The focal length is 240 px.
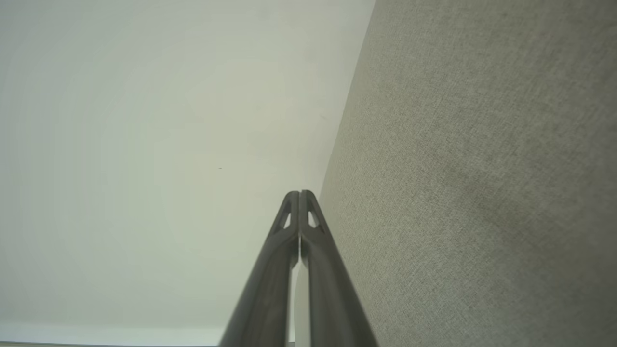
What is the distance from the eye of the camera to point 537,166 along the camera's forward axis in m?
0.121

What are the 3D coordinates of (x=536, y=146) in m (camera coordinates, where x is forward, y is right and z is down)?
(0.121, 0.119, -0.024)

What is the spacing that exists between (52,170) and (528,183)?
698mm

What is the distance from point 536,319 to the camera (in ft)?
0.373

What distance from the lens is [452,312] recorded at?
0.158 metres

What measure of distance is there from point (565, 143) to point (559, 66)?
4.0cm

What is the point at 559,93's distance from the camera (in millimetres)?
113

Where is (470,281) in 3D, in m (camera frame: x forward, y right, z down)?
(0.149, 0.103, 0.058)

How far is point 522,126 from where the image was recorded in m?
0.127

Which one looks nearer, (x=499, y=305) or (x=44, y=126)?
(x=499, y=305)

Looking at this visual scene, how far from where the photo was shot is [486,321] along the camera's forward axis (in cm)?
13.7

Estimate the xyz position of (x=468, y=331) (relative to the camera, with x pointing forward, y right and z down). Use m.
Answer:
(0.146, 0.100, 0.088)

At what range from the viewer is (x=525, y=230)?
123 mm

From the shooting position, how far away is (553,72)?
0.377 ft

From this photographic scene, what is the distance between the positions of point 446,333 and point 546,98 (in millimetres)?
155

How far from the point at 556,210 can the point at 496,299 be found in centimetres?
5.9

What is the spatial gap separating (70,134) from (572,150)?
2.149ft

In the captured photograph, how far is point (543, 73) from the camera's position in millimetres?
119

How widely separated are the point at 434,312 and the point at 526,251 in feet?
0.260
